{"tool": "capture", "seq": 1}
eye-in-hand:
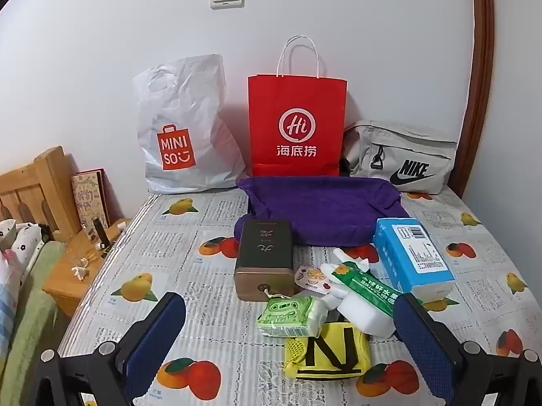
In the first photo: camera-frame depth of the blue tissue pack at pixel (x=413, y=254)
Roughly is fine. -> 35 cm
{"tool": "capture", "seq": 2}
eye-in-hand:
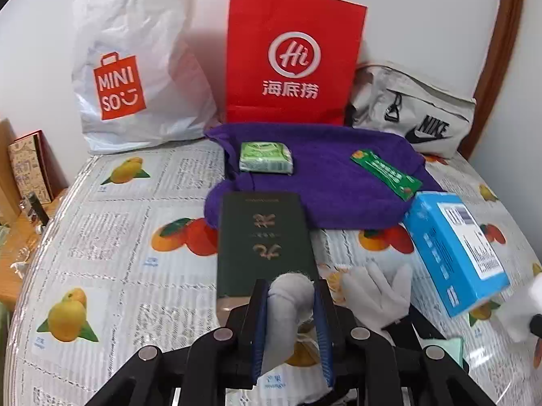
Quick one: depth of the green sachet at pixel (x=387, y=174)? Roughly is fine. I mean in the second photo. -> 39 cm
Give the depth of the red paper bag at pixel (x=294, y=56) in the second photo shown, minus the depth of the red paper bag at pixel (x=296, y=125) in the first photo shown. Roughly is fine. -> -21 cm
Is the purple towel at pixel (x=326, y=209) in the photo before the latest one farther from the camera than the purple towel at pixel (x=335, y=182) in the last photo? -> yes
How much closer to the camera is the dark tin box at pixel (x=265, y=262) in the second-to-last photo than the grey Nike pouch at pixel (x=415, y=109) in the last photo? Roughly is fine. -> 9 cm
